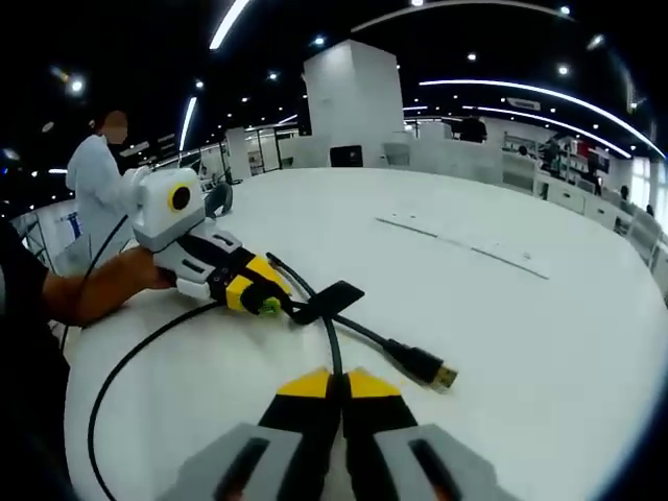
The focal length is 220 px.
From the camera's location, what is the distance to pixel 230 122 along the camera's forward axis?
15.802 feet

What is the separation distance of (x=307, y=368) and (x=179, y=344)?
0.431 feet

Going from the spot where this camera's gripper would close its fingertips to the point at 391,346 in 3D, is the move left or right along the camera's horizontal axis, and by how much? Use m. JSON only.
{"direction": "right", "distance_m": 0.027}

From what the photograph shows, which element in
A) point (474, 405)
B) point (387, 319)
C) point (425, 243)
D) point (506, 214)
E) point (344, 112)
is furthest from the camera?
point (344, 112)

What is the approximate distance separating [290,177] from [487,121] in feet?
20.29

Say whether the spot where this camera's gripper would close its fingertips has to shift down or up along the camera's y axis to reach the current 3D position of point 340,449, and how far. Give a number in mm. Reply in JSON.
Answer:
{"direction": "down", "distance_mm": 44}

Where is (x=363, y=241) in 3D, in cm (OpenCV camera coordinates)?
(3.9, -3.4, 30.6)

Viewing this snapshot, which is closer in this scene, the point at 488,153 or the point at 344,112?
the point at 488,153

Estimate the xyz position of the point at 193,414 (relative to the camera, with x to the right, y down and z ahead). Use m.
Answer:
(-0.099, 0.104, 0.103)

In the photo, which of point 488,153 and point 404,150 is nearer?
point 488,153

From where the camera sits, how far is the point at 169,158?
443.6 cm

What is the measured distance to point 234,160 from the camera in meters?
5.38

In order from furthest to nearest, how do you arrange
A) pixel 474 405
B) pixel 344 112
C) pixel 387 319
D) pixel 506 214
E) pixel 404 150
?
1. pixel 344 112
2. pixel 404 150
3. pixel 506 214
4. pixel 387 319
5. pixel 474 405

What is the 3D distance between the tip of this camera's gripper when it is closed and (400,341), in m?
0.04

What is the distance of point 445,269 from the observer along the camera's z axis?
224mm

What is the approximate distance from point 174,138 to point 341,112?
4.94 meters

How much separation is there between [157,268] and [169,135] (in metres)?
6.40

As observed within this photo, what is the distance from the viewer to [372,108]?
2.33 m

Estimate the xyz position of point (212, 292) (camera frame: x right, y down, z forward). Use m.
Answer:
(-0.106, 0.023, 0.166)

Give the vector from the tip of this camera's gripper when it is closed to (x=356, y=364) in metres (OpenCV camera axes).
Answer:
(0.003, 0.013, 0.012)

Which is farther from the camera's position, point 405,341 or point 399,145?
point 399,145

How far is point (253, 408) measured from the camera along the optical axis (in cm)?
11.3

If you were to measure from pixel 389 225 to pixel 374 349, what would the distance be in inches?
9.63

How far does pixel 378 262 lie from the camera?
25.3 cm

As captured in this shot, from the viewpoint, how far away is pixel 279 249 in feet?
1.03

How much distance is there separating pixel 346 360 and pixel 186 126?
20.794 ft

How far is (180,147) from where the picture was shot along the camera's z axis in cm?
441.1
